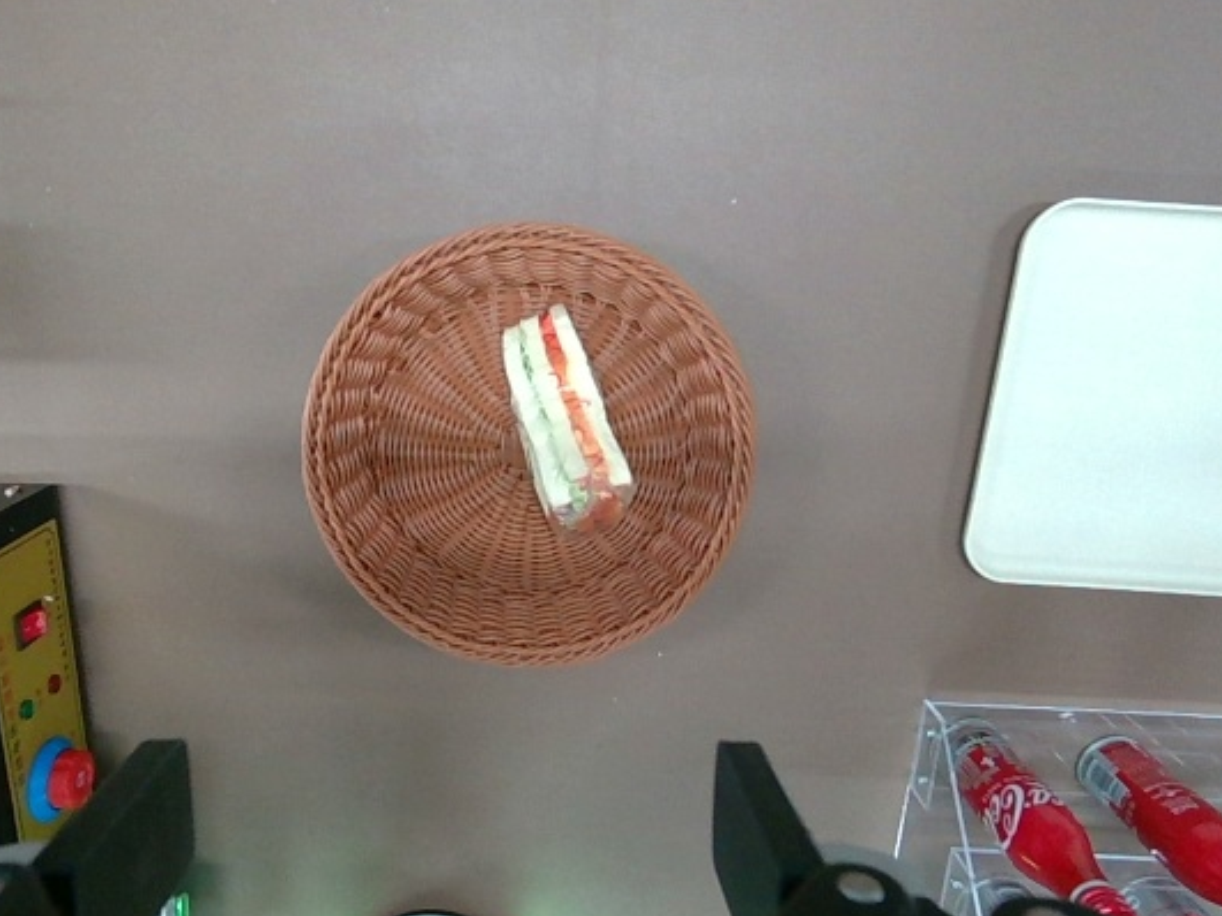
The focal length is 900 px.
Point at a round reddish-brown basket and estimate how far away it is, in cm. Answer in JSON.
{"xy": [383, 484], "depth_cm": 62.8}
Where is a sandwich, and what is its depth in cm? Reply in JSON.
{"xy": [567, 417], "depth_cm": 53.4}
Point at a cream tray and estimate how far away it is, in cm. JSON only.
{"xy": [1128, 401], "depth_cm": 60.9}
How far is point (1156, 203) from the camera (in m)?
0.574
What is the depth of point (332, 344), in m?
0.559
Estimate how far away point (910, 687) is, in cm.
67.0
